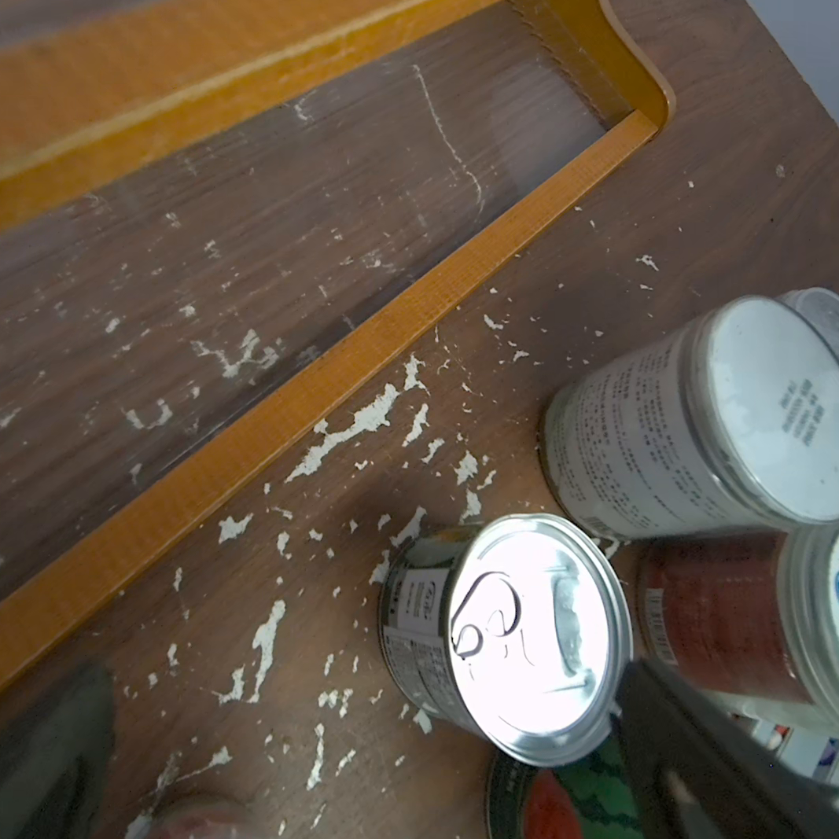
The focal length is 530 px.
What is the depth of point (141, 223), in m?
0.236
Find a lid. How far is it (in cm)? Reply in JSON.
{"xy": [539, 623], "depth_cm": 18.3}
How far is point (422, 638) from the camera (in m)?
0.185
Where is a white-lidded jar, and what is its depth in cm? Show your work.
Location: (707, 436)
Opposite edges: (682, 326), (718, 531)
Apparent size = sqrt((718 - 682)^2 + (531 - 326)^2) = 208 px
Real size ≈ 7.8 cm
Distance = focal length * real size / apparent size = 530 * 7.8 / 208 = 19.9 cm
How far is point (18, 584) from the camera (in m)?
0.184
